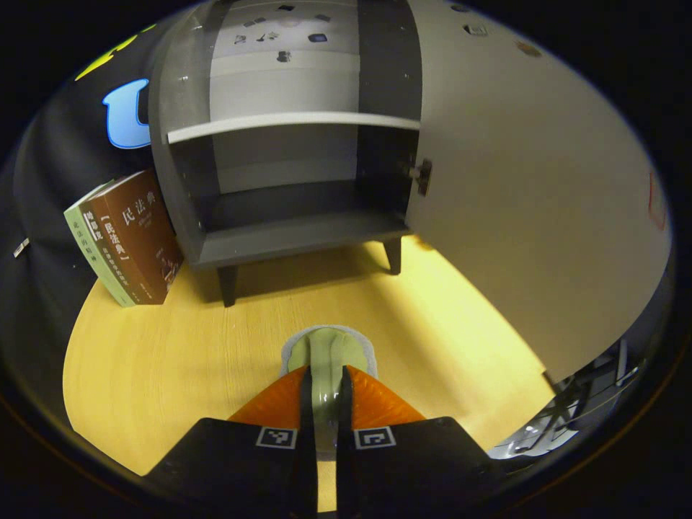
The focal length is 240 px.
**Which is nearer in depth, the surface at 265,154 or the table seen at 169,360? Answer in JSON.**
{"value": "table seen at 169,360"}

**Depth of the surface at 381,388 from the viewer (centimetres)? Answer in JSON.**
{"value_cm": 10.6}

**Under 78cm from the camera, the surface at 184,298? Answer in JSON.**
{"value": true}

